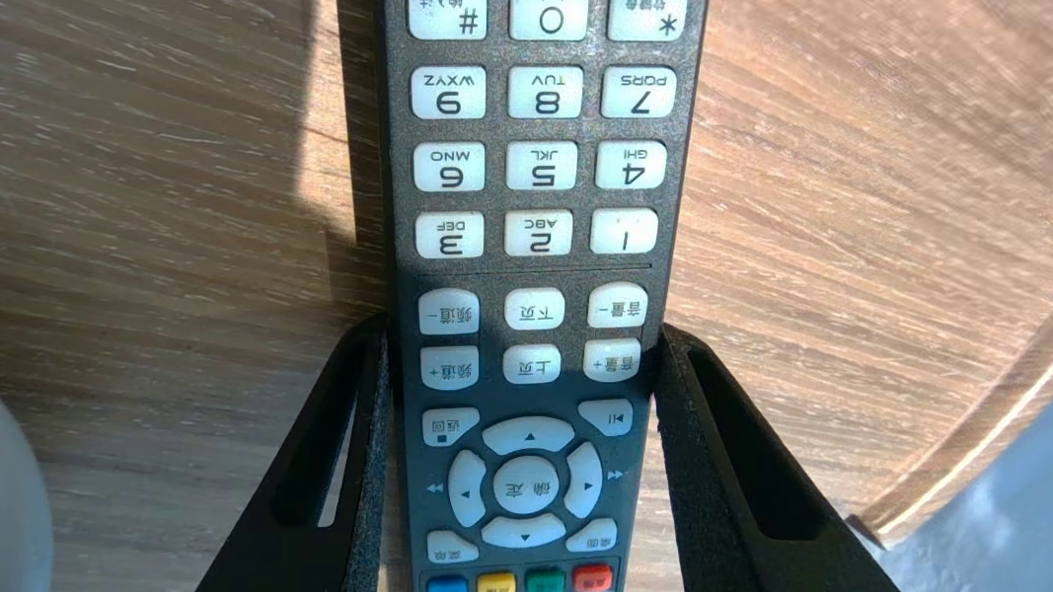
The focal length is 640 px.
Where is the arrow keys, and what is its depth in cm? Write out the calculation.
Location: (525, 532)
Endpoints: (481, 534), (564, 529)
Apparent size = √((564 − 481)² + (534 − 529)²) = 83 px
True size ≈ 1.8 cm
Depth = focal length × true size ÷ apparent size = 640 × 1.8 ÷ 83 = 13.9 cm
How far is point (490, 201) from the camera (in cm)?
11.2
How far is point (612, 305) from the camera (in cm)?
12.3
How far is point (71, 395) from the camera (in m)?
0.120
